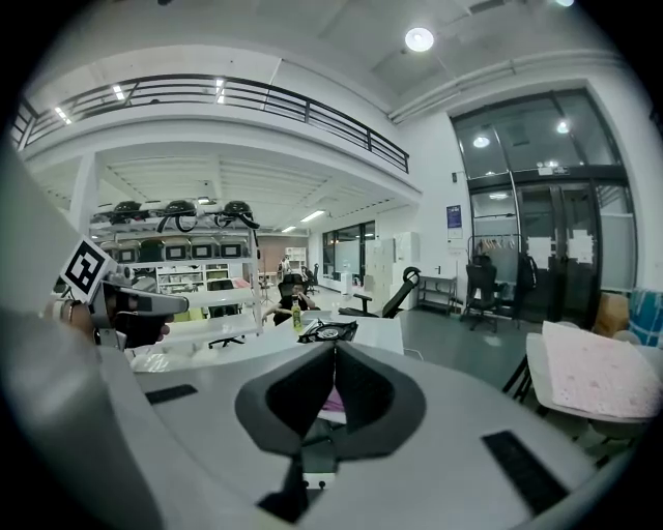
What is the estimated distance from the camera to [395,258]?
3.45 m

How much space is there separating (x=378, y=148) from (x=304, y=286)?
3.07 m

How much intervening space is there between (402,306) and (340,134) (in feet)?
11.60

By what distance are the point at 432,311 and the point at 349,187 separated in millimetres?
3118

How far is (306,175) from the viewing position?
2.56 m

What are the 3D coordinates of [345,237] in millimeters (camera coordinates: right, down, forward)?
(356, -1065, 5671)

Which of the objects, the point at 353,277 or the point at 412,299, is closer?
the point at 412,299

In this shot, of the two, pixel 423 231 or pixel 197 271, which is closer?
pixel 423 231

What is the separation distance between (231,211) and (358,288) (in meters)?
4.22

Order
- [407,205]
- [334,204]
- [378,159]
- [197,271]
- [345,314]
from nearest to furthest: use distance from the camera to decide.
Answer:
[345,314], [378,159], [407,205], [334,204], [197,271]

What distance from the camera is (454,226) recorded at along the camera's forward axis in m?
2.61

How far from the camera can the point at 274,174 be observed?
2.41 meters

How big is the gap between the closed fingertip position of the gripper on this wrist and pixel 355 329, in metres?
0.61

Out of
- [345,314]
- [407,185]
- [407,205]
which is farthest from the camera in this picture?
[407,205]

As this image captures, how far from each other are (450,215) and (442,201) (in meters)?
0.35

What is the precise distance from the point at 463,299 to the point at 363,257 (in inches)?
124.45

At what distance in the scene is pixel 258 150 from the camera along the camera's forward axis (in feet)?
4.55

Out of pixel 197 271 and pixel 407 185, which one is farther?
pixel 197 271

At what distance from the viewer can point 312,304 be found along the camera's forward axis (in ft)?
7.84

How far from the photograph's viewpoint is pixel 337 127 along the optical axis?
2.09m

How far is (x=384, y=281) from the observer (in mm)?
3601

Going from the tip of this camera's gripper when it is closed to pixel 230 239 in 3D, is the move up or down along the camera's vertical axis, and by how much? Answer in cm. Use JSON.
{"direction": "up", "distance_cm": 35.6}

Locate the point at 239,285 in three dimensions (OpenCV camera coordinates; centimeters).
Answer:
(-274.0, 53.3, 405.2)

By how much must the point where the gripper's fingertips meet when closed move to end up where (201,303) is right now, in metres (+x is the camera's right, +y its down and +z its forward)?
(-1.310, 0.313, 1.132)

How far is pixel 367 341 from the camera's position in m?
0.56

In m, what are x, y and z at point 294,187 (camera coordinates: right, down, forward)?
(-0.859, -1.649, 3.017)

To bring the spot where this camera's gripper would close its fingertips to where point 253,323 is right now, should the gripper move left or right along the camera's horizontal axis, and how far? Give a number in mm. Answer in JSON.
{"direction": "left", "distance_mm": 991}
